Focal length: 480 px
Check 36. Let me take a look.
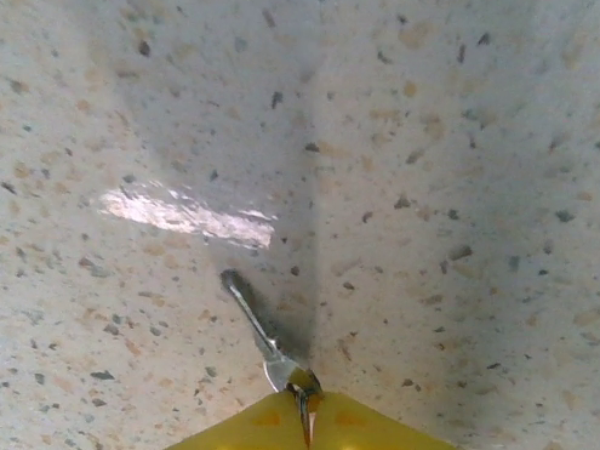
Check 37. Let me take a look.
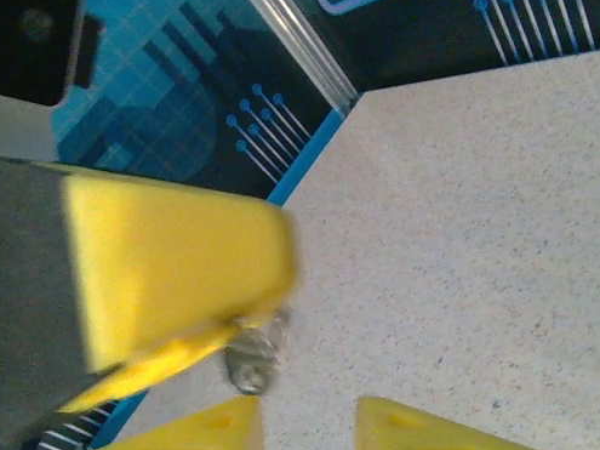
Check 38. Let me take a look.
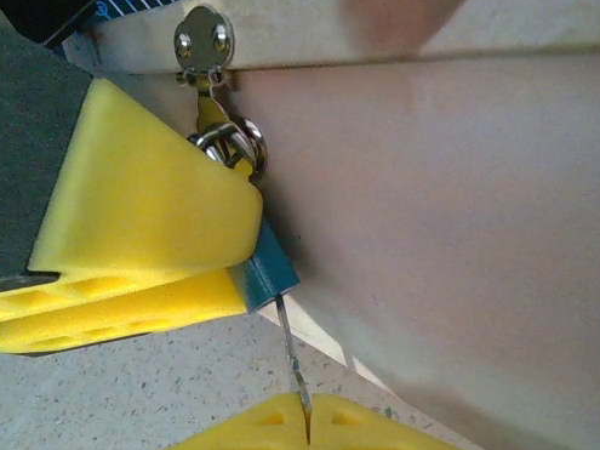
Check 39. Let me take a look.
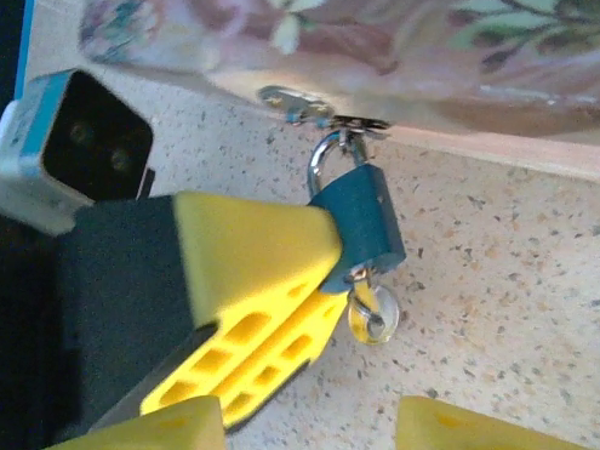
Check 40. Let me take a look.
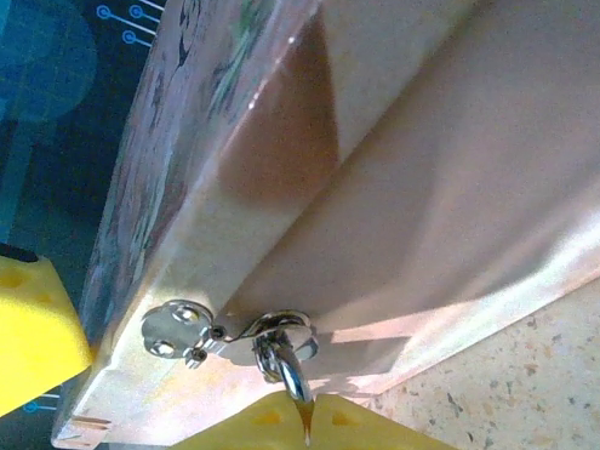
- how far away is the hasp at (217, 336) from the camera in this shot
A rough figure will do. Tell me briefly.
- Somewhere near 10 centimetres.
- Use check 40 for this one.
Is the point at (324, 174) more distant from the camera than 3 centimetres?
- Yes.
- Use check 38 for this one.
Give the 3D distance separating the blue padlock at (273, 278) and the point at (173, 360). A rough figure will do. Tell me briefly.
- That's roughly 20 centimetres.
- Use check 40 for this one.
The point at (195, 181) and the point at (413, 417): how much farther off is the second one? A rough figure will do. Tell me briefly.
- 6 centimetres farther.
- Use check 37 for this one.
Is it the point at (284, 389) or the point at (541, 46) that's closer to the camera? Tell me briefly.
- The nearer one is the point at (284, 389).
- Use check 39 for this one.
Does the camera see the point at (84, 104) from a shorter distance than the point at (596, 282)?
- No.
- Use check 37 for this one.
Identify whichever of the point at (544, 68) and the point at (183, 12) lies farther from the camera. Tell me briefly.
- The point at (183, 12), it's more distant.
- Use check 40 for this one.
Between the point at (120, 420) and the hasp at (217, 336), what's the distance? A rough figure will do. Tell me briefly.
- Estimated: 7 centimetres.
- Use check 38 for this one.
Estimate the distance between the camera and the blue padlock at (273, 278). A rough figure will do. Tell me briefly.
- About 10 centimetres from the camera.
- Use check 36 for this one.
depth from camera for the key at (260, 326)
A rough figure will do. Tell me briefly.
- Roughly 9 centimetres from the viewpoint.
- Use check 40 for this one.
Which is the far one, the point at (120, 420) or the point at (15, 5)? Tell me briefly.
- The point at (15, 5), it's more distant.
